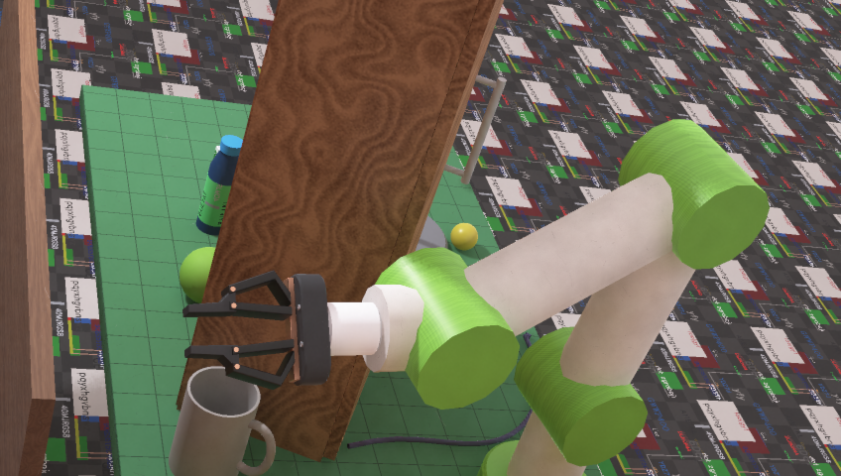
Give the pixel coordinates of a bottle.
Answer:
[218,185]

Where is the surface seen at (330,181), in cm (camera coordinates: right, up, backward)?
(-9.0, 5.6, -140.9)

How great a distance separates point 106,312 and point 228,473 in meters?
0.304

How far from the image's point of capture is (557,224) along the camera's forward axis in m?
1.361

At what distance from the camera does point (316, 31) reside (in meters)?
1.327

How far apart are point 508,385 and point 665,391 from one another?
54.60 inches

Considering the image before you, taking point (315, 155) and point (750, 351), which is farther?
point (750, 351)

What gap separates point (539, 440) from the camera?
1564 millimetres

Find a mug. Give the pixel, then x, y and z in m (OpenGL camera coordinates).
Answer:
(216,433), at (-0.214, -0.206, -1.473)

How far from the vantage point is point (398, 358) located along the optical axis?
4.211 feet

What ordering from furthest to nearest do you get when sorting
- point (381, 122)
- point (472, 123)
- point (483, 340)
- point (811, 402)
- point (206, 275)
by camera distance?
1. point (472, 123)
2. point (811, 402)
3. point (206, 275)
4. point (381, 122)
5. point (483, 340)

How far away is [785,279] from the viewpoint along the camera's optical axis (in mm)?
3673

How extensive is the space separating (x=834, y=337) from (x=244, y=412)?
2.325 meters

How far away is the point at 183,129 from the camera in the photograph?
6.851 ft

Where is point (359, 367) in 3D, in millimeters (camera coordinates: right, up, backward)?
(-67, -141, -1533)

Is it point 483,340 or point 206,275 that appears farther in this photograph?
point 206,275

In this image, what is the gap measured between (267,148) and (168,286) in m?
0.440

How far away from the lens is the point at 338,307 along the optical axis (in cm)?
128.0

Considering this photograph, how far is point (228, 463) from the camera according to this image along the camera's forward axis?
1507 millimetres
